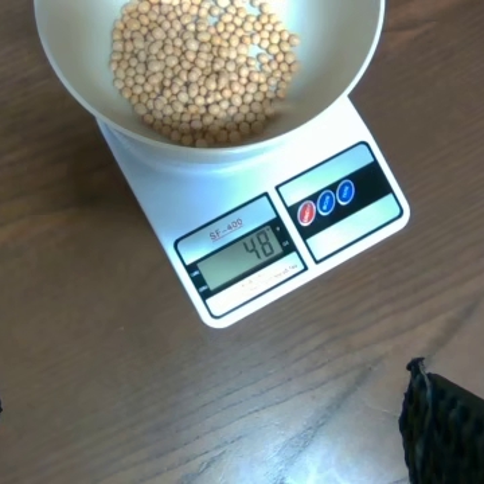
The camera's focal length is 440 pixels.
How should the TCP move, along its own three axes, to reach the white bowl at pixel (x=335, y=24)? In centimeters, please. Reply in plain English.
7.2cm to the right, 7.5cm up and 19.3cm forward, relative to the hand.
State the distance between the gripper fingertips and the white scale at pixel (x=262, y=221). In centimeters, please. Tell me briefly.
About 18.8cm from the white scale.
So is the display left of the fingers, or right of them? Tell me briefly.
Right for the display.
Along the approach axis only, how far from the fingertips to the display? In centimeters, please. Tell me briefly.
16.7cm or so.
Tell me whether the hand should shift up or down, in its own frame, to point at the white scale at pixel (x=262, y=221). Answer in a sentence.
To aim directly at the white scale at pixel (x=262, y=221), the end effector must shift, in its own frame, down.
